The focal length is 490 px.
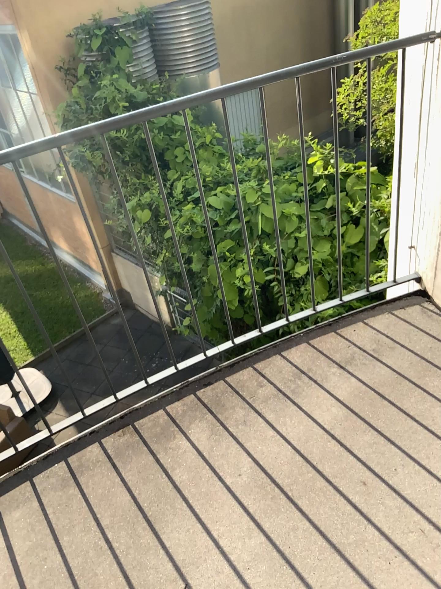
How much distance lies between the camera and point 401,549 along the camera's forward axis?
132cm

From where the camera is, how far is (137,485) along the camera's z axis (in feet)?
5.25

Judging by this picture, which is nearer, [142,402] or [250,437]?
[250,437]

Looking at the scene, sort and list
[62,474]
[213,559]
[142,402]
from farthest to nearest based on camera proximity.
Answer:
[142,402]
[62,474]
[213,559]

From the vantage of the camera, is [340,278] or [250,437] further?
[340,278]

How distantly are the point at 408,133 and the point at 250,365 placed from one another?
3.69 feet

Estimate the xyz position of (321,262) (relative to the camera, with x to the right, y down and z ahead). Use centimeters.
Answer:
(86, -26, 423)

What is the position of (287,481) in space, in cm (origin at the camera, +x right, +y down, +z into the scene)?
(20, 58, 154)

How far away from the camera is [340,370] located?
6.12 ft

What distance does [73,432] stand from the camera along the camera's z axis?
1.83 meters

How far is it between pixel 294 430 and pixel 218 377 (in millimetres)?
393

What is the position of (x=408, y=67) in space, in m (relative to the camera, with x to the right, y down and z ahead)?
(0.72, -0.86, 1.89)

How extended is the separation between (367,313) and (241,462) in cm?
87

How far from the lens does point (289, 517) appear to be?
1440mm

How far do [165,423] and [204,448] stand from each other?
7.7 inches

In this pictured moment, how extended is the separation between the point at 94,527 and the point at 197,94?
52.8 inches

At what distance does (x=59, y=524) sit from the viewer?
1.53 m

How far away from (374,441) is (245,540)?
20.4 inches

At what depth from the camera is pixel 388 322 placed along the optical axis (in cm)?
204

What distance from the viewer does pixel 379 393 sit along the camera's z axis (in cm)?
175

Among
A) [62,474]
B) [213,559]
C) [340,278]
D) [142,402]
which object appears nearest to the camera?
[213,559]

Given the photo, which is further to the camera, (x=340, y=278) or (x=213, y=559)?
(x=340, y=278)

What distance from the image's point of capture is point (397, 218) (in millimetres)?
2262
